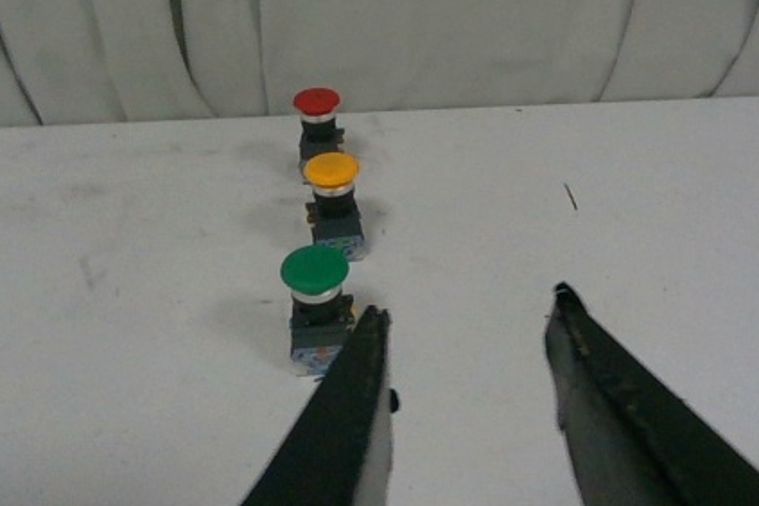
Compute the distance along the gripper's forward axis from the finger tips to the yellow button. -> 346 mm
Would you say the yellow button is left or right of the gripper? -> Left
